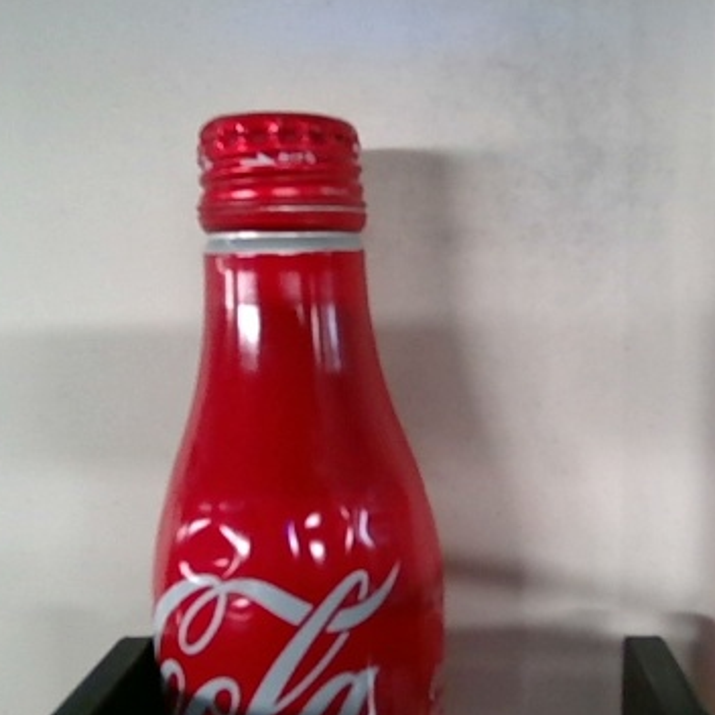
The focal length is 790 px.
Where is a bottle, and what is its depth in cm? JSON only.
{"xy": [299, 563], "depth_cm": 11.9}
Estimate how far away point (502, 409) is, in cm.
16.7
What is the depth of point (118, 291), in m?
0.182
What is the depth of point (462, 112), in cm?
16.1
